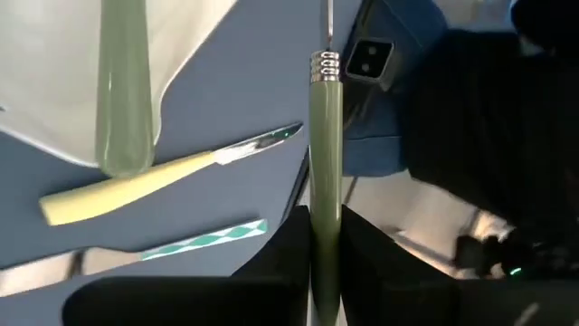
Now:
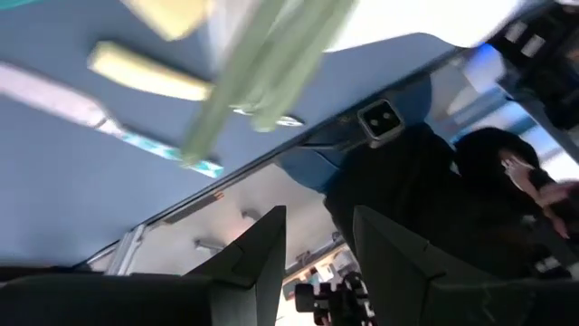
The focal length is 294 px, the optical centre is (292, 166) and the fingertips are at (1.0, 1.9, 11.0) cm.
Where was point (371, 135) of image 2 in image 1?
[372, 81]
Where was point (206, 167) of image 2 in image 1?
[247, 229]
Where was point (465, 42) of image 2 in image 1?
out of view
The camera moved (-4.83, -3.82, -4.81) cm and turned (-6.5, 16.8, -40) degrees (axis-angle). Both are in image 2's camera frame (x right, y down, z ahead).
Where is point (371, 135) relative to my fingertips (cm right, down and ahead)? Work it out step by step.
Match in image 1: (372, 81)
Lens distortion: small
Without the rotation = (372, 81) rotated by (6.5, -16.8, 40) degrees = (337, 94)
Parallax in y = 94 − 135 = -41 px
Pixels from centre = 94 − 166 = -72 px
Depth = (focal length × move down − pixels from centre × move ahead) / parallax = (294 × (-3.82) − (-72) × (-4.81)) / (-41) = (-1123.08 − 346.32) / (-41) = -1469.4 / (-41) = 35.8 cm
Right of the camera = (x − centre x) × depth / focal length = (371 − 292) × 35.8 / 294 = 9.6 cm
Down from the camera = (y − centre y) × depth / focal length = (135 − 166) × 35.8 / 294 = -3.8 cm
Offset = (right, down, depth) − fingertips = (9.6, -3.8, 35.8) − (1.0, 1.9, 11.0) = (8.6, -5.7, 24.8) cm
Is that point where the fingertips would close? no
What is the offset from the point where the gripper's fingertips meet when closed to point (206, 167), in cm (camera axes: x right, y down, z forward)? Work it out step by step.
Match in image 1: (247, 229)
Lens distortion: small
Without the rotation = (247, 229) rotated by (6.5, -16.8, 40) degrees = (137, 124)
Parallax in x = 137 − 206 = -69 px
Pixels from centre = 137 − 292 = -155 px
Depth = (focal length × move right − pixels from centre × move ahead) / parallax = (294 × (-4.83) − (-155) × (-4.81)) / (-69) = (-1420.02 − 745.55) / (-69) = -2165.57 / (-69) = 31.4 cm
Right of the camera = (x − centre x) × depth / focal length = (206 − 292) × 31.4 / 294 = -9.2 cm
Down from the camera = (y − centre y) × depth / focal length = (167 − 166) × 31.4 / 294 = 0.1 cm
Offset = (right, down, depth) − fingertips = (-9.2, 0.1, 31.4) − (1.0, 1.9, 11.0) = (-10.2, -1.8, 20.4) cm
Is that point where the fingertips would close? no
